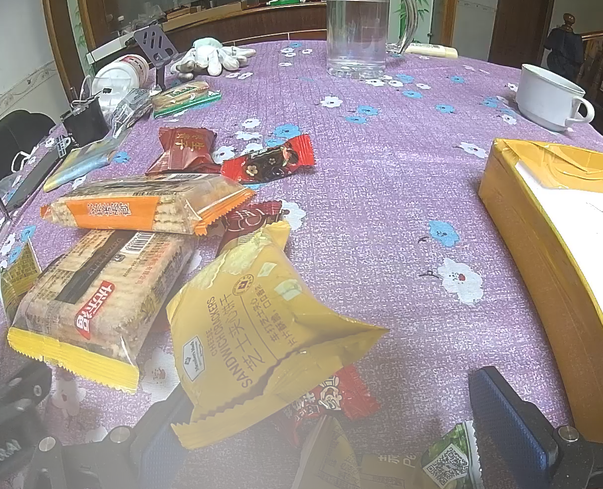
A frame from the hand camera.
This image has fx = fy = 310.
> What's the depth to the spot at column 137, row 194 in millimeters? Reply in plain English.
136 millimeters, roughly.
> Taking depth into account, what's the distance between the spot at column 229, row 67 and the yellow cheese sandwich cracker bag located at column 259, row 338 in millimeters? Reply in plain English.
~456 millimeters
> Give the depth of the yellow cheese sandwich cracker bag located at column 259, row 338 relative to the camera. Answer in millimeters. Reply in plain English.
Maybe 77 millimeters.
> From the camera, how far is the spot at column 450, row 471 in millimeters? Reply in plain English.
About 69 millimeters.
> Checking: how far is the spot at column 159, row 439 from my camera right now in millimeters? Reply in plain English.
Approximately 66 millimeters.
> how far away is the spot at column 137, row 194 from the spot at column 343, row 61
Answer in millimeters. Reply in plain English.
I'd say 323 millimeters.
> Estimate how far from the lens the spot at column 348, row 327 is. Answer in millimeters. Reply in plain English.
75 millimeters.
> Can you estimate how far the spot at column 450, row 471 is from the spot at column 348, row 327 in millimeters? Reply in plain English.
About 63 millimeters, straight-line.
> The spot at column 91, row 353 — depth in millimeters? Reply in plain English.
87 millimeters or so.
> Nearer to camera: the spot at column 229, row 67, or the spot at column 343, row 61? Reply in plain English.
The spot at column 343, row 61 is the nearer one.
